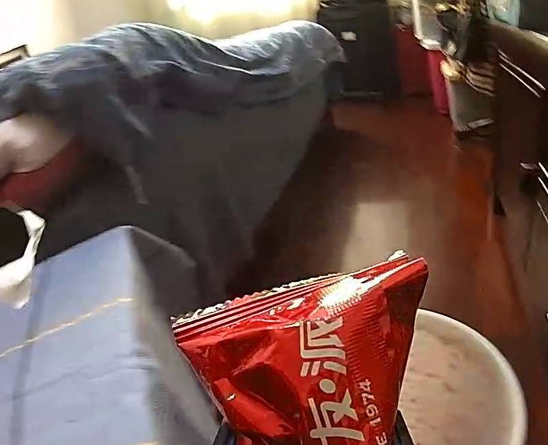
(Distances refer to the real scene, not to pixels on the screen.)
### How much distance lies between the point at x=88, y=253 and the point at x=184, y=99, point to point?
Roughly 42.3 cm in a straight line.

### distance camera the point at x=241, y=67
Maybe 99.1 cm.

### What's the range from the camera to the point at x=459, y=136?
Estimated at 183.1 cm.

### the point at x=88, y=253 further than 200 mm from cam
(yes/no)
Yes.

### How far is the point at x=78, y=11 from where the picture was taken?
The camera is 298.4 cm from the point at x=78, y=11.

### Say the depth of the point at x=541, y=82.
Somewhere near 63.7 cm.

